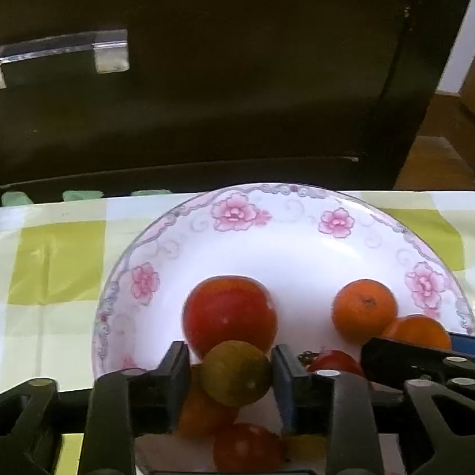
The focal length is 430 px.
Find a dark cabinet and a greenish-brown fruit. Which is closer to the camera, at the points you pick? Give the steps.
Dark cabinet: pixel (177, 13), depth ≈ 21.4 cm
Greenish-brown fruit: pixel (237, 372), depth ≈ 13.8 cm
Compare the depths: 13.8 < 21.4
Closer: greenish-brown fruit
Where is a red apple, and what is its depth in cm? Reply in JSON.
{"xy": [228, 312], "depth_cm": 17.7}
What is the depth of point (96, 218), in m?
0.255
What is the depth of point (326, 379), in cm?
10.5
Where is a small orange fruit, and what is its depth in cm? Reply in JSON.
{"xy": [200, 409], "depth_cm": 16.2}
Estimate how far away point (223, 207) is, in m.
0.234
